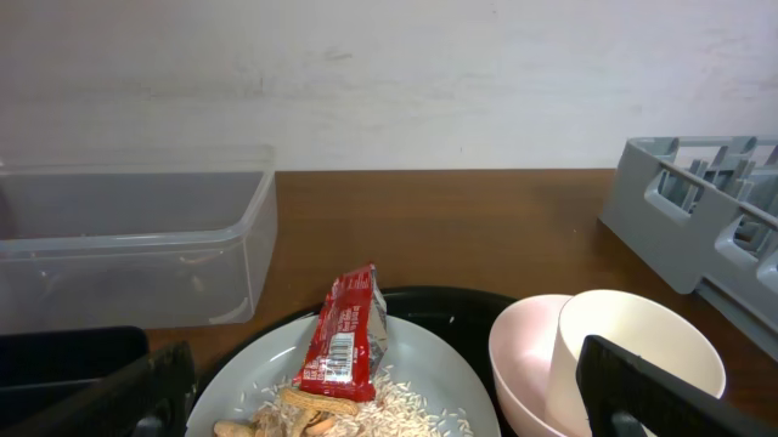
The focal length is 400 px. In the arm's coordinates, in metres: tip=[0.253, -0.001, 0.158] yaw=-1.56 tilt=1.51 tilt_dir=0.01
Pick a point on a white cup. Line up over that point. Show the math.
White cup: pixel (632, 334)
Where the gripper would land: below the picture
Error right in the picture: about 0.165 m
Error up in the picture: about 0.124 m
Picture right, in the arm's axes = (cos(yaw), sin(yaw)) = (cos(-1.56), sin(-1.56)) = (0.011, -1.000)
Picture up, in the arm's axes = (-sin(yaw), cos(yaw)) = (1.000, 0.011)
Move = error right * picture right + error up * picture up = 0.165 * (0.011, -1.000) + 0.124 * (1.000, 0.011) = (0.126, -0.164) m
Goal = tip + move = (0.253, -0.001) + (0.126, -0.164) = (0.379, -0.165) m
Length of the move = sqrt(0.126^2 + (-0.164)^2) = 0.207 m
Lined up to begin with (within 0.02 m)? 0.207 >= 0.02, so no
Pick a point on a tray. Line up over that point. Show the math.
Tray: pixel (61, 357)
Where the gripper would land: below the picture
Error right in the picture: about -0.229 m
Error up in the picture: about 0.124 m
Picture right, in the arm's axes = (cos(yaw), sin(yaw)) = (cos(-1.56), sin(-1.56)) = (0.011, -1.000)
Picture up, in the arm's axes = (-sin(yaw), cos(yaw)) = (1.000, 0.011)
Move = error right * picture right + error up * picture up = -0.229 * (0.011, -1.000) + 0.124 * (1.000, 0.011) = (0.121, 0.230) m
Goal = tip + move = (0.253, -0.001) + (0.121, 0.230) = (0.374, 0.229) m
Length of the move = sqrt(0.121^2 + 0.230^2) = 0.260 m
Lined up to begin with (within 0.02 m)? 0.260 >= 0.02, so no
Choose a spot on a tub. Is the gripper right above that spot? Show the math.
Tub: pixel (134, 243)
Where the gripper would land: below the picture
Error right in the picture: about -0.174 m
Error up in the picture: about 0.160 m
Picture right, in the arm's axes = (cos(yaw), sin(yaw)) = (cos(-1.56), sin(-1.56)) = (0.011, -1.000)
Picture up, in the arm's axes = (-sin(yaw), cos(yaw)) = (1.000, 0.011)
Move = error right * picture right + error up * picture up = -0.174 * (0.011, -1.000) + 0.160 * (1.000, 0.011) = (0.158, 0.176) m
Goal = tip + move = (0.253, -0.001) + (0.158, 0.176) = (0.411, 0.175) m
Length of the move = sqrt(0.158^2 + 0.176^2) = 0.237 m
Lined up (within 0.02 m)? 0.237 >= 0.02, so no
